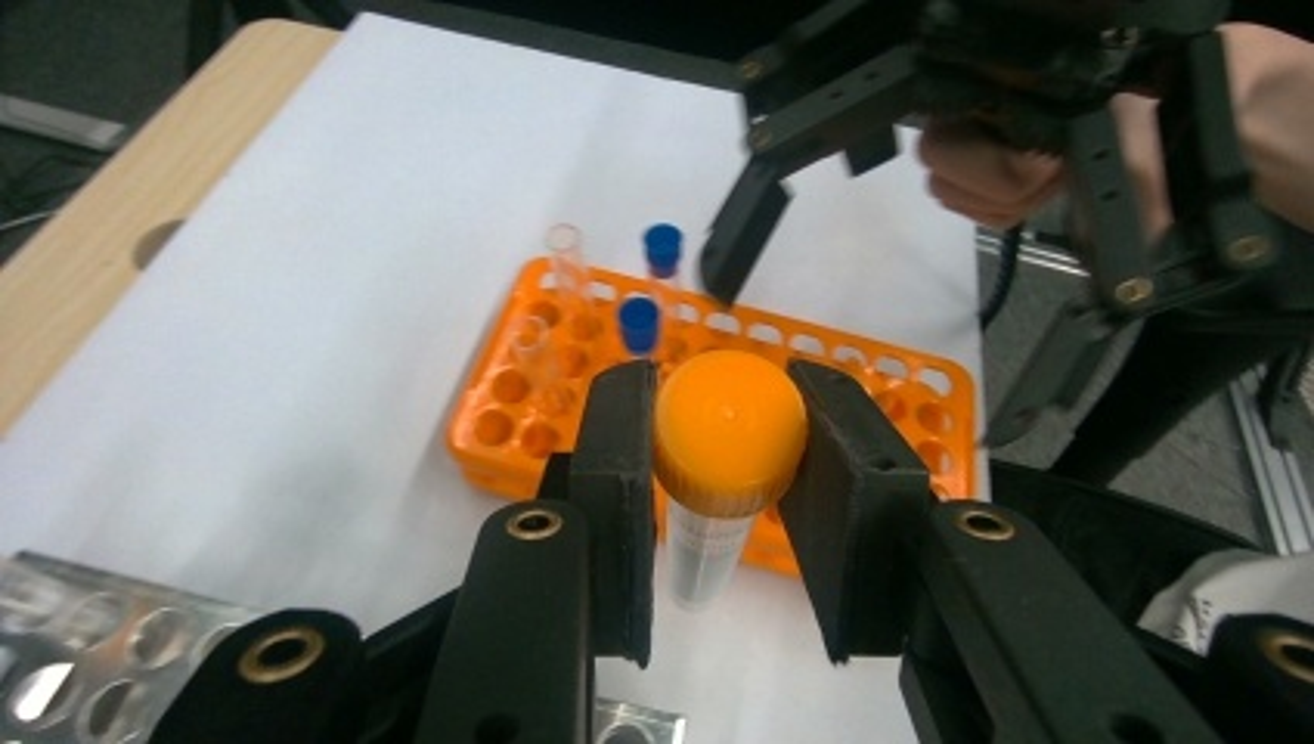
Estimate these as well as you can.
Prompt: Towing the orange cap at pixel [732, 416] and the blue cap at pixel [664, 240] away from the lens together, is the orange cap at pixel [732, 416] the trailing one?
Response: Yes

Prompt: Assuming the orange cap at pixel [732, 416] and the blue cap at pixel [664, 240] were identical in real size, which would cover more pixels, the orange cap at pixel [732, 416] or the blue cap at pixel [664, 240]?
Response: The orange cap

